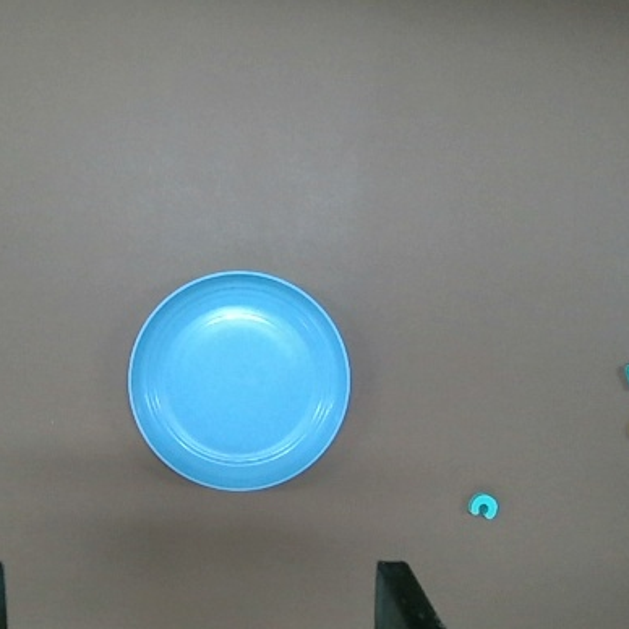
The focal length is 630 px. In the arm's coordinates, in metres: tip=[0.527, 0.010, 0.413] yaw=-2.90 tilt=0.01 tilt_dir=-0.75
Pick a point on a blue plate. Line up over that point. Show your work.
Blue plate: at (239, 363)
Spot straight below the gripper: (225, 370)
Gap right in the picture: about 0.014 m
Gap up in the picture: about 0.006 m
Picture right, in the arm's axes = (cos(yaw), sin(yaw)) = (cos(-2.90), sin(-2.90)) = (-0.971, -0.239)
Picture up, in the arm's axes = (-sin(yaw), cos(yaw)) = (0.239, -0.971)
Move = gap right * picture right + gap up * picture up = 0.014 * (-0.971, -0.239) + 0.006 * (0.239, -0.971) = (-0.012, -0.009) m
New position = tip + move = (0.527, 0.010) + (-0.012, -0.009) = (0.515, 0.001) m
Distance to move = sqrt((-0.012)^2 + (-0.009)^2) = 0.015 m
Lined up already (within 0.02 m)? 0.015 < 0.02, so yes
